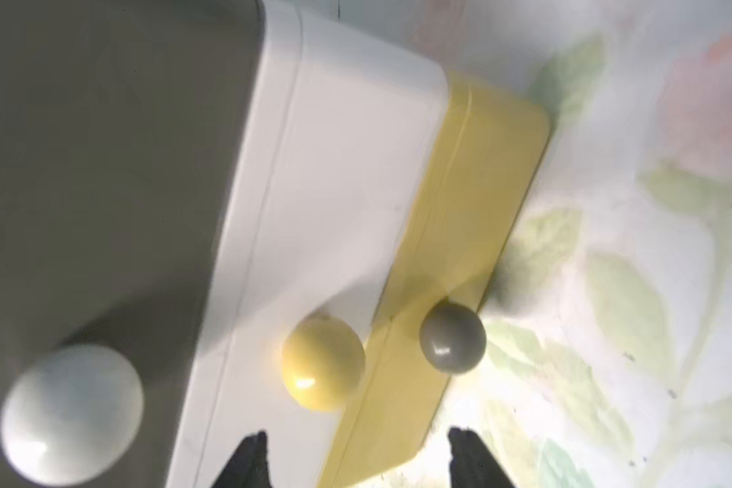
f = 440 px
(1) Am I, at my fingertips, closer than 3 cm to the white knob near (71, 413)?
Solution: No.
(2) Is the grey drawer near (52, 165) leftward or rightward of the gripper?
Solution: Left.
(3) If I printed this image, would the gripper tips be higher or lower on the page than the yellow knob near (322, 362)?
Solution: Lower.
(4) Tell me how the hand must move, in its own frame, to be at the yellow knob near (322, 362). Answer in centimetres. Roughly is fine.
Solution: 1 cm to the left; 2 cm down; 5 cm forward.
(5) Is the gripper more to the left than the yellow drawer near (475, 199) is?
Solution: Yes.
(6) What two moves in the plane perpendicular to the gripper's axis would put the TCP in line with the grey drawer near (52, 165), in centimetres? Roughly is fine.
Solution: 6 cm to the left; 5 cm up.
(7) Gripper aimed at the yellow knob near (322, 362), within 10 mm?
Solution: No.
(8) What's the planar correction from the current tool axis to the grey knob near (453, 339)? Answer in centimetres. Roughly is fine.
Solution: 4 cm to the right; 5 cm down.
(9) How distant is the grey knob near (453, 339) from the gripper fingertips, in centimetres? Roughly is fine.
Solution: About 10 cm.
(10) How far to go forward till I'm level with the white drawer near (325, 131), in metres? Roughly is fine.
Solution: About 0.06 m.
